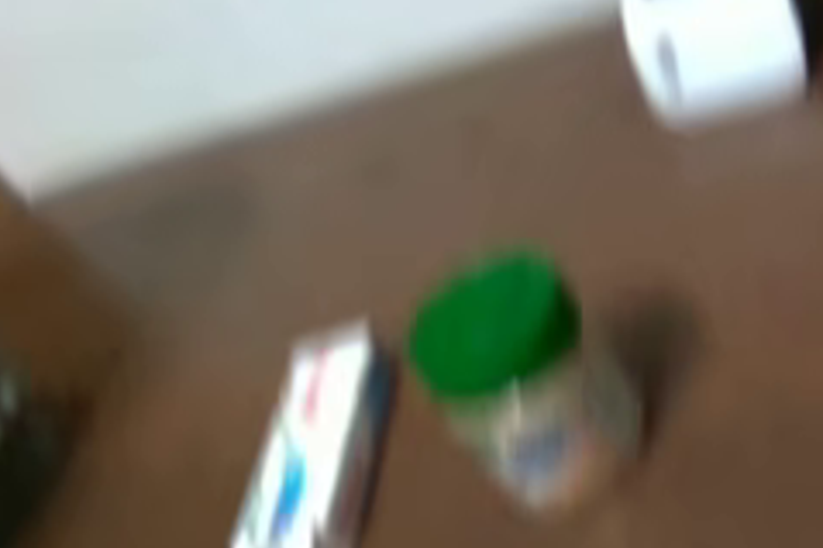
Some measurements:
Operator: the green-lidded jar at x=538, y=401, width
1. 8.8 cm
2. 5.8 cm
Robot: 2.
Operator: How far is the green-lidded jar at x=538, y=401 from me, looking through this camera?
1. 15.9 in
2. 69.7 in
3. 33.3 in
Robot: 1.
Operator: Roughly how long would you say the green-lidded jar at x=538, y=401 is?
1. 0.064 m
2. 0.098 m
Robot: 2.
